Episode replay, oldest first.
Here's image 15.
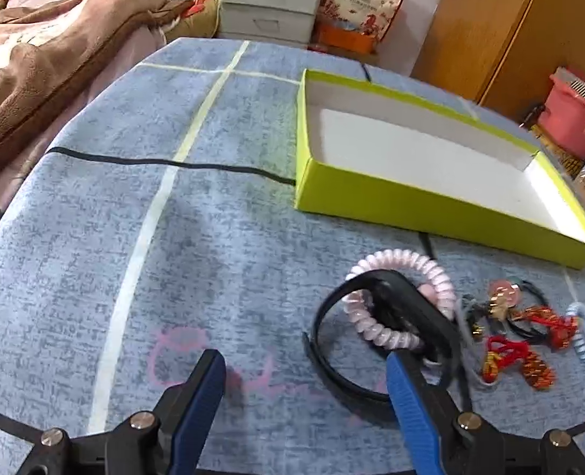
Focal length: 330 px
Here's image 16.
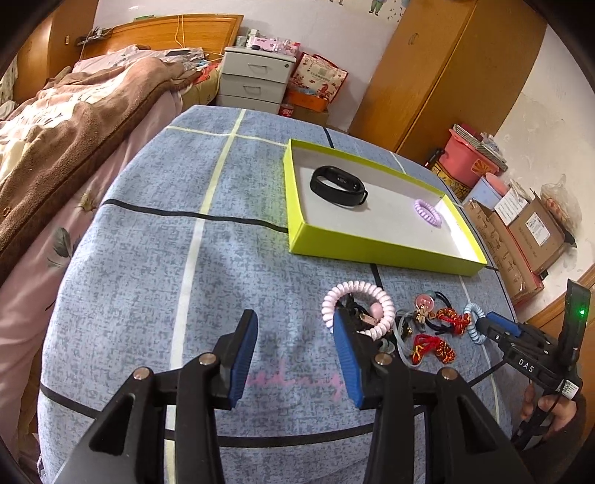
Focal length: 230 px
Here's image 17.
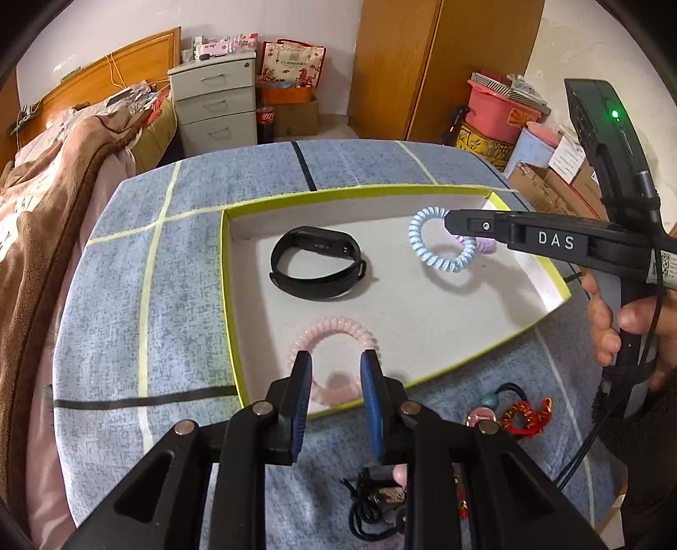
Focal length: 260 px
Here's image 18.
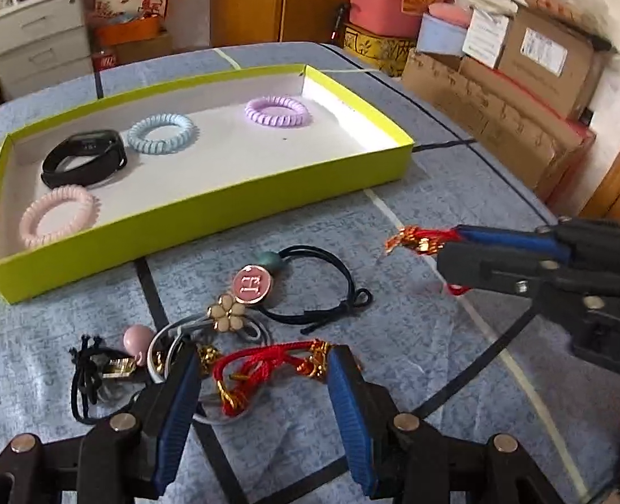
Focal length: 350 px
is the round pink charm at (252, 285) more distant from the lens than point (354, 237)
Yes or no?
No
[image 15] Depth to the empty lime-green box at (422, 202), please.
17.3 cm
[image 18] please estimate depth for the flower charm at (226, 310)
14.4 cm
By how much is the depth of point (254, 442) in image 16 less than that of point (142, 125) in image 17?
54.9 cm
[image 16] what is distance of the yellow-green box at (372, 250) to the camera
18.6 cm
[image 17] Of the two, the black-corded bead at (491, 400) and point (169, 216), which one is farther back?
Point (169, 216)
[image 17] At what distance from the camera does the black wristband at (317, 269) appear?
19.1 cm
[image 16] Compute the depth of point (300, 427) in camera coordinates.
10.8 cm
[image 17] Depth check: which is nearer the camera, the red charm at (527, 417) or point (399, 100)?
The red charm at (527, 417)
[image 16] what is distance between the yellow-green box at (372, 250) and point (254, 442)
16.7 cm
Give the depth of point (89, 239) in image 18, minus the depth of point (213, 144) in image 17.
-90.0 cm
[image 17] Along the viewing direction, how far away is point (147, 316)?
15.3 cm
